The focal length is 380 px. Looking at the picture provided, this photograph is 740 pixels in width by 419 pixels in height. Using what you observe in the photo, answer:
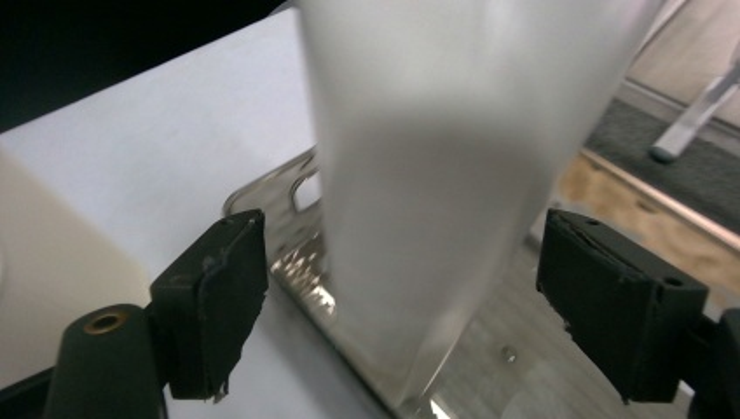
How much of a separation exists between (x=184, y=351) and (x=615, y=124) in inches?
57.95

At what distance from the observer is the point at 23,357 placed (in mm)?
121

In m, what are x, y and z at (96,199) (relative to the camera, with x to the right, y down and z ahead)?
(-0.190, -0.006, 0.263)

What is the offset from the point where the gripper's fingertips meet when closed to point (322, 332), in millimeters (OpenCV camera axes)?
(-35, 62, 99)

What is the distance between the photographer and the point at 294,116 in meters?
0.310

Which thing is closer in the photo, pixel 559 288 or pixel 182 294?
pixel 182 294

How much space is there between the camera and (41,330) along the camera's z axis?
12.5 cm

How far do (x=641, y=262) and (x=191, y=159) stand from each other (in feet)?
0.939

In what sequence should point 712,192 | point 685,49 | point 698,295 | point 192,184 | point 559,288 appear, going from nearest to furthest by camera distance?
1. point 698,295
2. point 559,288
3. point 192,184
4. point 712,192
5. point 685,49

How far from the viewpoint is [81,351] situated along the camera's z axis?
0.183 feet

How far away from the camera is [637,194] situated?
0.179 metres

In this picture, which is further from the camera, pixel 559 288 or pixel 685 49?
pixel 685 49

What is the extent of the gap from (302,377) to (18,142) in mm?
291

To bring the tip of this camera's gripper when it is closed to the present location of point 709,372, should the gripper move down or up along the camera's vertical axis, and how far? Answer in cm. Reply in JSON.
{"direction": "down", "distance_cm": 2.0}

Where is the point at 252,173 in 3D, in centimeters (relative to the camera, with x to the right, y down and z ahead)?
(-8.6, -2.6, 27.7)

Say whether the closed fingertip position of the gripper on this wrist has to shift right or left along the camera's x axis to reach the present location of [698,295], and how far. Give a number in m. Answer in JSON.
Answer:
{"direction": "right", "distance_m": 0.047}

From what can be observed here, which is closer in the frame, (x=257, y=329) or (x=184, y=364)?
(x=184, y=364)

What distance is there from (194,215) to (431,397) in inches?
7.35

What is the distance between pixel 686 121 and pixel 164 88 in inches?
58.80

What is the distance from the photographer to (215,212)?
25.8 centimetres

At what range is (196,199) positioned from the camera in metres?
0.263

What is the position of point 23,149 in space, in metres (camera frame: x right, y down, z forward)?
(-0.265, -0.046, 0.289)

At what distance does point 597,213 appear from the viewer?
0.660 ft

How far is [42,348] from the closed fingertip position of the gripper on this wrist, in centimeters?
12.5

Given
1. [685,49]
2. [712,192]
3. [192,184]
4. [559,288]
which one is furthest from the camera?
[685,49]

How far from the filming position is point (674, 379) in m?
0.068

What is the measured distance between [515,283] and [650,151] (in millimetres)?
1227
